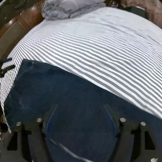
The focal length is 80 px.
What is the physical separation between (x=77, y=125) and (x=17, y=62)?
21.73 inches

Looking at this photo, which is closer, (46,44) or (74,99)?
(74,99)

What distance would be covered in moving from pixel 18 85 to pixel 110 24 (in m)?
0.577

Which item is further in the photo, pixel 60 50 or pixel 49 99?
pixel 60 50

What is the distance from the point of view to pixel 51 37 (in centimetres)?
38.4

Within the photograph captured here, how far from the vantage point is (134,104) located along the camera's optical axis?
6.64 inches

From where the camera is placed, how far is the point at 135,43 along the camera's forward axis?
24.8cm

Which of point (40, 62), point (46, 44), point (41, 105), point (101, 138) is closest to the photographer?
point (101, 138)

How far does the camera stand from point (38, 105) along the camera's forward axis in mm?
217

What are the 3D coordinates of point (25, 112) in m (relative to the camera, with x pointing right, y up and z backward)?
(-0.210, -0.116, -0.216)

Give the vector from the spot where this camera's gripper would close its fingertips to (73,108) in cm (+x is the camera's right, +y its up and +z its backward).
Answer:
(-2.1, -3.0, -6.9)

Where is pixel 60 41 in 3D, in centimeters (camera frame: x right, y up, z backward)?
(-10.3, 20.1, -34.2)

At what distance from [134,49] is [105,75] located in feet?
0.612

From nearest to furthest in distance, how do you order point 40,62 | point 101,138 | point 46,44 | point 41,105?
1. point 101,138
2. point 41,105
3. point 40,62
4. point 46,44

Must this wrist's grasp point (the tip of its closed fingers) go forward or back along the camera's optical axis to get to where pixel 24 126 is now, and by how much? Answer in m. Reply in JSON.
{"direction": "back", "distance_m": 0.069}

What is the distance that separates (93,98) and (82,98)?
2.9 centimetres

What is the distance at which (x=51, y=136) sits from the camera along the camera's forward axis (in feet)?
0.556

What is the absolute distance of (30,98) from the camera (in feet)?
0.759

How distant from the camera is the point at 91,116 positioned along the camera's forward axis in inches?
7.05

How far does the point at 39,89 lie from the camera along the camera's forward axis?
24.1 centimetres

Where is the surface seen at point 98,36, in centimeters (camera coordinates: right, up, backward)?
(7.8, 20.6, -30.1)

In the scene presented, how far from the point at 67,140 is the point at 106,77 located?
214 mm

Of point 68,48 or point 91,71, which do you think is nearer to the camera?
point 91,71

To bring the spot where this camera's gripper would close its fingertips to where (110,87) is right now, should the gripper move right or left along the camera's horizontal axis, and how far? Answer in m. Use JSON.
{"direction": "right", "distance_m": 0.084}

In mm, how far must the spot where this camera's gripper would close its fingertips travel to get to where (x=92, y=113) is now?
74

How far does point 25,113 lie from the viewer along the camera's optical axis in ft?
0.701

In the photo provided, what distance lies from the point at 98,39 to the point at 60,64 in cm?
19.5
